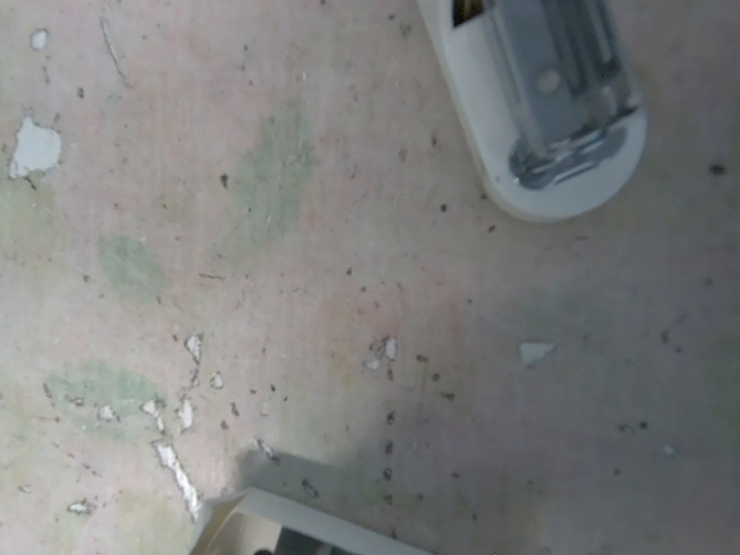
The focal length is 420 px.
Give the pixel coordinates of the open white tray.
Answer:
(355,538)

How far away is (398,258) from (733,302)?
0.207 feet

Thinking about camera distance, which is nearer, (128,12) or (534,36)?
(534,36)

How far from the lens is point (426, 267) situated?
0.313 ft

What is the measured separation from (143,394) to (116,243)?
3.6 centimetres

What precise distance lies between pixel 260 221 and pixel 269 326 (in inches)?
0.90

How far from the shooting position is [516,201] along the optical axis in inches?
3.46

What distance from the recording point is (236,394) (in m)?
0.097

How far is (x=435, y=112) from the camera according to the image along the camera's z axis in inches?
3.78

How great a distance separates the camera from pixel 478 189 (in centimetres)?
9.5

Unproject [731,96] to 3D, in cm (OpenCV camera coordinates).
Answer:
(6.5, -3.0, 9.3)

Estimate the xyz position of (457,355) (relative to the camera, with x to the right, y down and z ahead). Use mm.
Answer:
(18, 16, 94)

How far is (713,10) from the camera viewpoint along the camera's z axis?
94 mm

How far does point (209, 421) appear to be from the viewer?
98mm

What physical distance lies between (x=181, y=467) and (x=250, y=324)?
0.039 meters

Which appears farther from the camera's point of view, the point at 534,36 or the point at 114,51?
the point at 114,51

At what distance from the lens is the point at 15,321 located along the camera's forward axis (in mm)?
101
